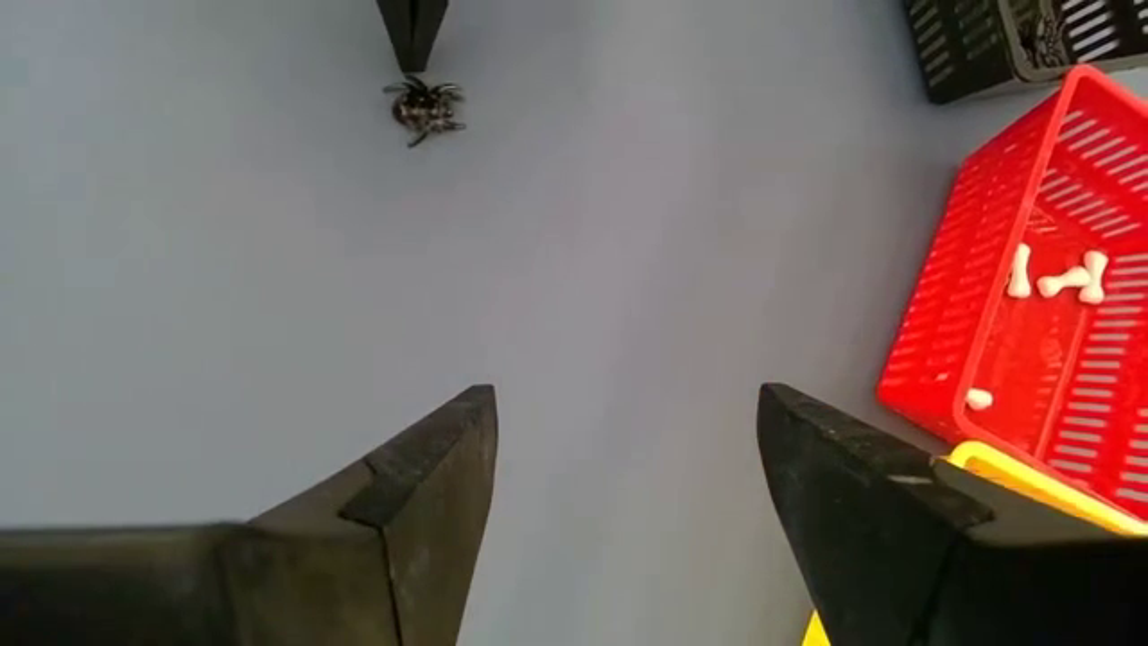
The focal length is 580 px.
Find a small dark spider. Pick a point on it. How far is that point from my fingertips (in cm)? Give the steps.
Where the fingertips would meet: pixel (629, 421), depth ≈ 10.9 cm
Small dark spider: pixel (424, 104), depth ≈ 22.6 cm
Forward = object depth - fingertip depth = 22.6 - 10.9 = 11.7 cm
Right of the fingertips ≈ -6.8 cm
Down from the fingertips ≈ -10.3 cm
Straight-line distance = √(forward² + right² + down²) = √(11.7² + (-6.8)² + (-10.3)²) = 17.0 cm
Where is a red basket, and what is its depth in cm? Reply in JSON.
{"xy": [1069, 427], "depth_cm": 25.6}
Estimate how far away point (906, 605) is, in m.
0.067
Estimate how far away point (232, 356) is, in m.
0.202
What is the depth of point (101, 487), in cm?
19.0
